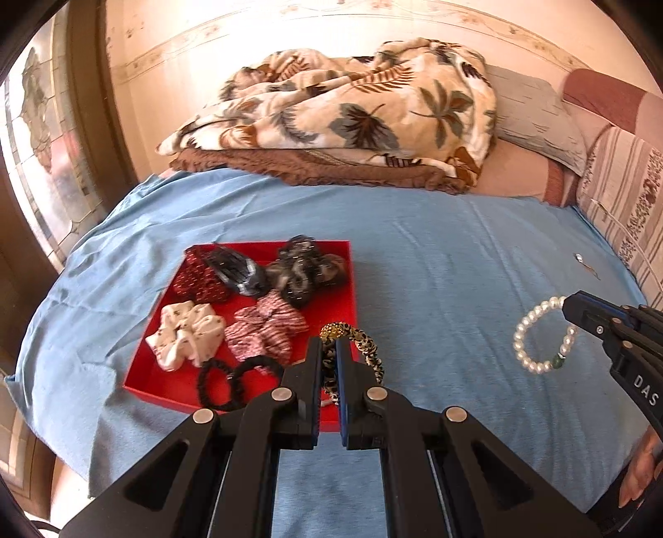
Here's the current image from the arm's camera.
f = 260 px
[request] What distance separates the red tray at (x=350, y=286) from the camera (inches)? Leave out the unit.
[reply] 11.3
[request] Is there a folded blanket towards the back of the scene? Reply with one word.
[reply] Yes
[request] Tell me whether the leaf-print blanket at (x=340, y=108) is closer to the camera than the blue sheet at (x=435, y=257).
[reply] no
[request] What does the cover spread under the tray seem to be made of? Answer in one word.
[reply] Fabric
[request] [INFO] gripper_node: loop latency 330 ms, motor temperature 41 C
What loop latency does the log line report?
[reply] The log line reports a loop latency of 330 ms.
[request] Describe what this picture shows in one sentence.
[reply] A wide-angle view shows black gripper jaws over a blue sheet with a red tray of hair ties, while a second gripper on the right is near a beaded bracelet and a patterned blanket and cushions lie behind.
